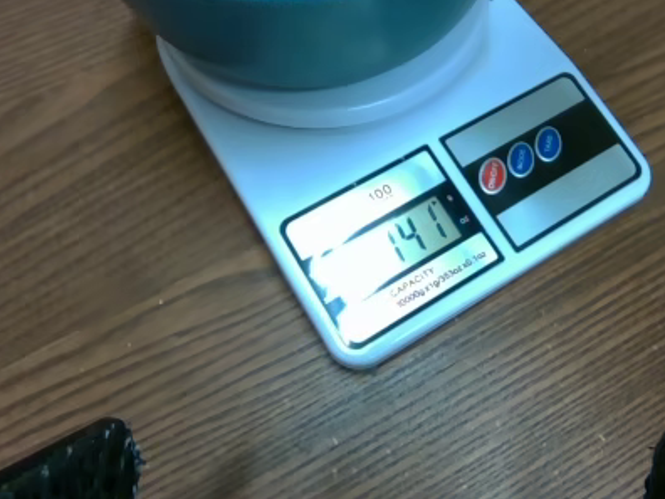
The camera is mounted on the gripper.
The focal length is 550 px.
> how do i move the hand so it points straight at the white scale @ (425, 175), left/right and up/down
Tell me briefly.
Roughly 0.009 m to the right and 0.007 m up.
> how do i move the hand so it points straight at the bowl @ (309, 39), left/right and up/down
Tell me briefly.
Roughly 0.027 m to the left and 0.060 m up.
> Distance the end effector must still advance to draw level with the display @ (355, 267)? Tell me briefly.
Around 0.110 m to go.
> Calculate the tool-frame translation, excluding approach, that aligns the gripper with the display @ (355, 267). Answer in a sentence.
The sideways and vertical offset from the gripper's axis to the display @ (355, 267) is 0.017 m to the left and 0.020 m down.
